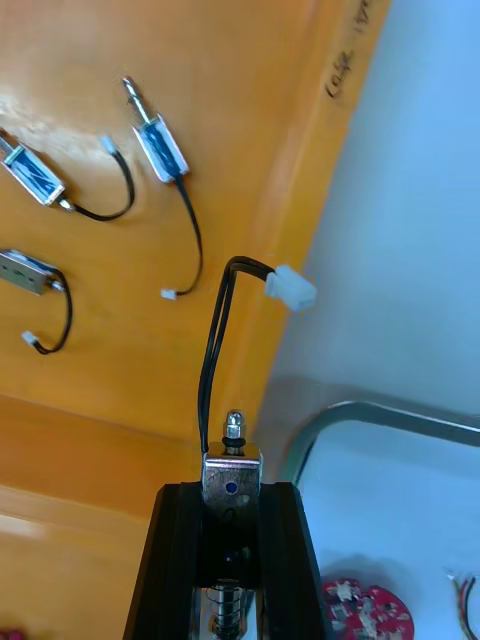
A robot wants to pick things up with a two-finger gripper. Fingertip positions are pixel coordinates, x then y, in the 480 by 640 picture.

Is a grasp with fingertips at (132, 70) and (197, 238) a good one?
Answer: No

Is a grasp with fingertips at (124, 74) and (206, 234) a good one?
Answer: No

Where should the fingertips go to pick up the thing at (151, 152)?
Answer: [[139, 178], [200, 144]]

